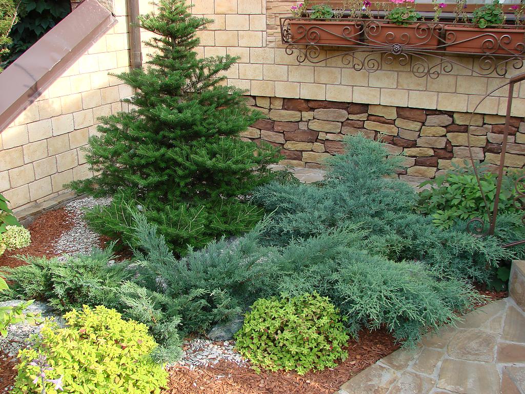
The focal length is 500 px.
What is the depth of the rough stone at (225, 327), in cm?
280.1
